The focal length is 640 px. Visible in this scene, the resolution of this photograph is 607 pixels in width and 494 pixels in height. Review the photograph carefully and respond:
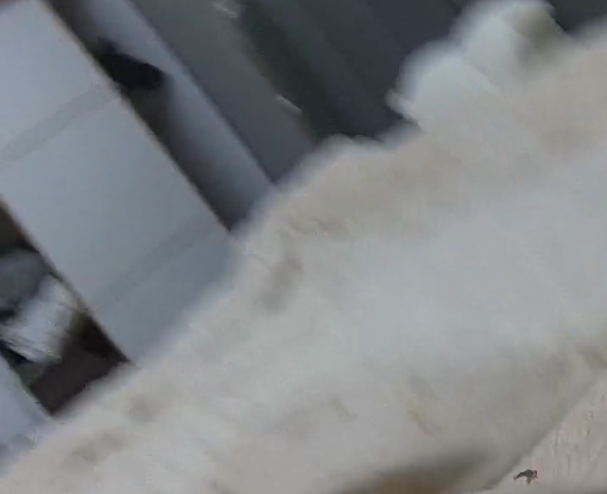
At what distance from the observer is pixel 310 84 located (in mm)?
1767

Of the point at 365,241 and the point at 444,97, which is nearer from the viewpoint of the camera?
the point at 365,241

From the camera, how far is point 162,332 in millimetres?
2094

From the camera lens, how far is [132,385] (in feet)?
3.787

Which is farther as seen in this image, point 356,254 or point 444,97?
point 444,97

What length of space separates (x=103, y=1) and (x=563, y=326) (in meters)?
2.456

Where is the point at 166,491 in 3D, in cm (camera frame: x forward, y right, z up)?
(57.1, -13.3, -23.1)

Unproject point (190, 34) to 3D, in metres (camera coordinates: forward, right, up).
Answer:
(2.185, -0.390, 0.775)

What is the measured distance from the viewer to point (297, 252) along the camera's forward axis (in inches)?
52.64

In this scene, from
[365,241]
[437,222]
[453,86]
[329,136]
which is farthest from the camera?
[329,136]

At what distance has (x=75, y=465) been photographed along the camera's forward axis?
953mm

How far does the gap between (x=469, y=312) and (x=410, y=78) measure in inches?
39.07

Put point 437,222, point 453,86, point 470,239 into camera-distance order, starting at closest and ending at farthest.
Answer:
point 470,239
point 437,222
point 453,86

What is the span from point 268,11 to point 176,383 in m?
1.155

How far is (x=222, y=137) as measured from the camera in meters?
2.379

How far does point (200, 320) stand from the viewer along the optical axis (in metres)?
1.255

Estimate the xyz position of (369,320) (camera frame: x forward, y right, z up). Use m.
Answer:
(0.655, 0.068, -0.075)

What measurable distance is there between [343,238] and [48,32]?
1.631 m

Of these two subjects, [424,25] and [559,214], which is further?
[424,25]

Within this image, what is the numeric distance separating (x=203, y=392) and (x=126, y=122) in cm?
159.2

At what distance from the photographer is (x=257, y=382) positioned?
2.355 feet

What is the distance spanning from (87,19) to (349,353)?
228.4 centimetres

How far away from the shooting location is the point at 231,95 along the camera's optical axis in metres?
2.212
